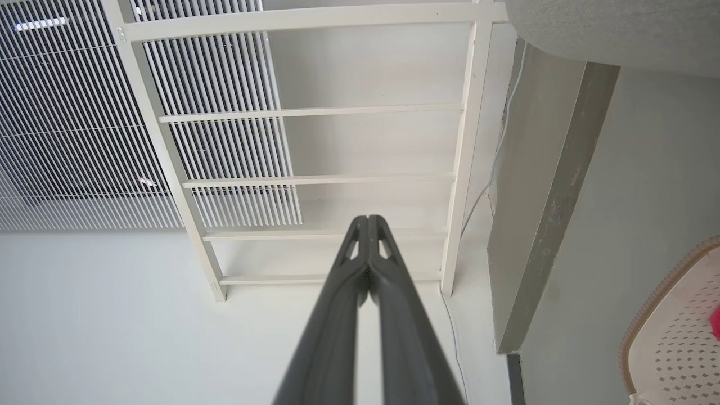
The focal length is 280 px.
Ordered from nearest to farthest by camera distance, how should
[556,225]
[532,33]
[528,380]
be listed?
[532,33] < [556,225] < [528,380]

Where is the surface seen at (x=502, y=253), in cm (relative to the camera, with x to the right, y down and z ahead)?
(47.3, 17.2, 90.0)

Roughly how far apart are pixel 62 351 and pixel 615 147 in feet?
6.123

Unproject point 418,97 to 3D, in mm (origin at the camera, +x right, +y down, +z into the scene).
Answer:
(201, -347, 916)

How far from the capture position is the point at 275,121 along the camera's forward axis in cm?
78.3

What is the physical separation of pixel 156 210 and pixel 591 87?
1409 millimetres

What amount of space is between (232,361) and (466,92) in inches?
44.93

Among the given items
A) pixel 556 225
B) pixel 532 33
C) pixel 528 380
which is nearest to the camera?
pixel 532 33

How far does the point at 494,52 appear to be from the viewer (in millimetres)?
806

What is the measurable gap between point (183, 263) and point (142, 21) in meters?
0.830

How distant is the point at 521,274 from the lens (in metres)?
0.774

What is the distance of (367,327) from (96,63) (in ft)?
3.885

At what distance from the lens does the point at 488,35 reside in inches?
23.88

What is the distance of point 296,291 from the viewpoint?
3.386 feet

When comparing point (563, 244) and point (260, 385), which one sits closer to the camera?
point (563, 244)

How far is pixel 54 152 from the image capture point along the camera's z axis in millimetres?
944

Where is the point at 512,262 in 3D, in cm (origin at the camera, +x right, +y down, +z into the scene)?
(46.7, 18.7, 82.5)

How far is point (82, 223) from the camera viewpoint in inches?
44.23

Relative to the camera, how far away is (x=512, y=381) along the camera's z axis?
0.916 m

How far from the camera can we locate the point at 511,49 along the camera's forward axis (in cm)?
79.5

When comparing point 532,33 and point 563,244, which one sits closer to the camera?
point 532,33

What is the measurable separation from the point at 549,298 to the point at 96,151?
155.4 cm

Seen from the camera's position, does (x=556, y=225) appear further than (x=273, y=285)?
No
